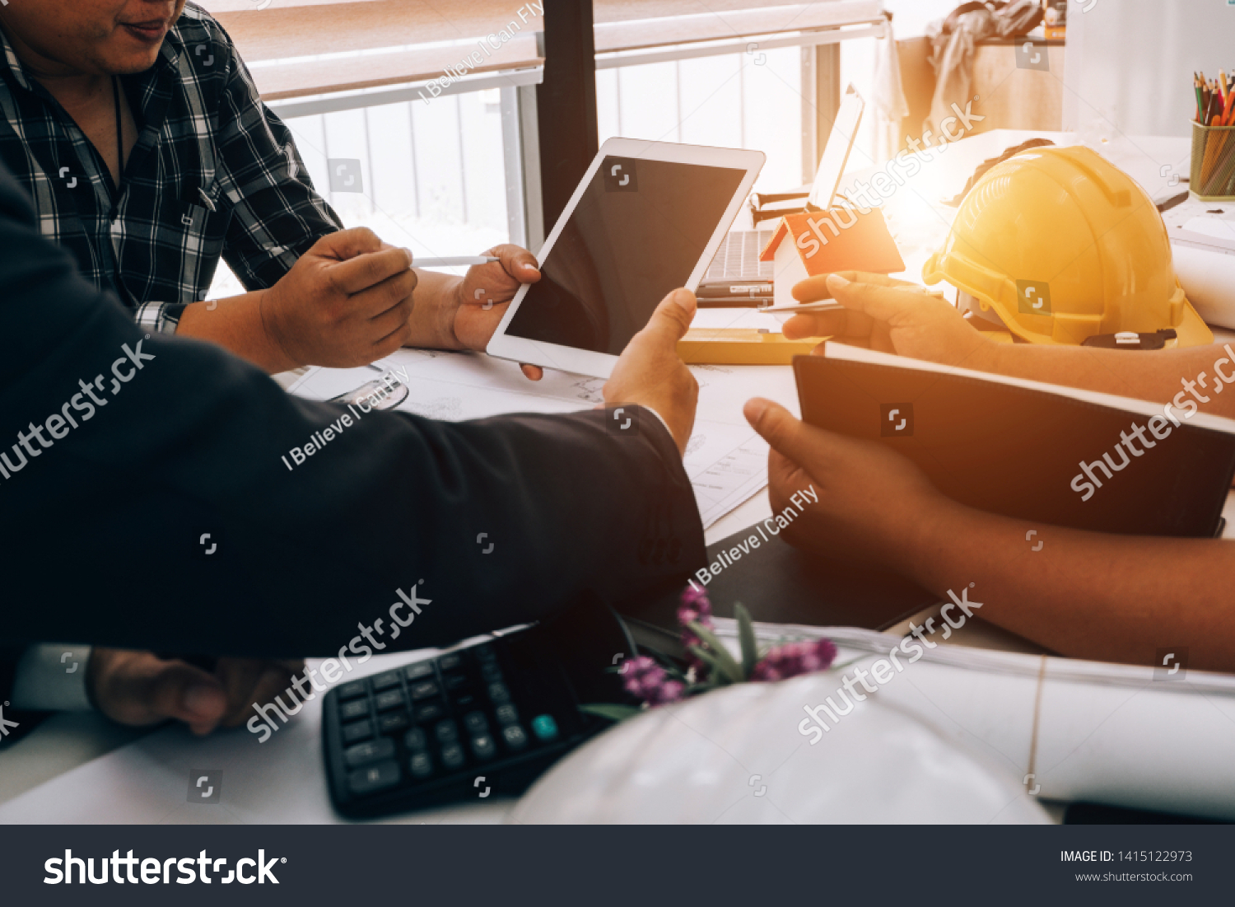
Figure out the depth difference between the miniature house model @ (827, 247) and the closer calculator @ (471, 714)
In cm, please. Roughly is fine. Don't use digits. sixty-one centimetres
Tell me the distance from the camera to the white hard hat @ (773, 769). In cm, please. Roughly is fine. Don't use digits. fifty-six centimetres
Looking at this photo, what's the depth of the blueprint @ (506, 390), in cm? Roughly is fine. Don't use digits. one hundred sixteen centimetres
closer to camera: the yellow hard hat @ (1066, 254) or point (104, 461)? point (104, 461)
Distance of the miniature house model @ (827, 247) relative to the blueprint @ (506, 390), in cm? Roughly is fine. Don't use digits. thirty-nine centimetres
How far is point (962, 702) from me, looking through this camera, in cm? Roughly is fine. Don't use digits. sixty-eight centimetres
